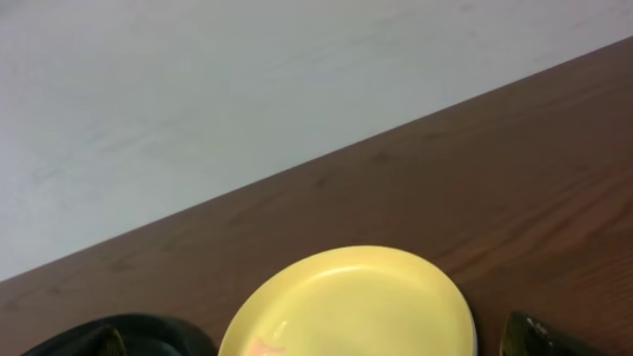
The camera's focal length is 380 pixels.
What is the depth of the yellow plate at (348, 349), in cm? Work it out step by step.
Physical span ≈ 19.1 cm
Edge pixels: (225, 335), (475, 335)
Span in pixels = 475 - 225 = 250 px
Depth = focal length * physical span / span in pixels = 380 * 19.1 / 250 = 29.0 cm
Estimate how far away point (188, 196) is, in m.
0.66
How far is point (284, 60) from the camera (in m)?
0.56
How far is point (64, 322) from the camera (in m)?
0.49
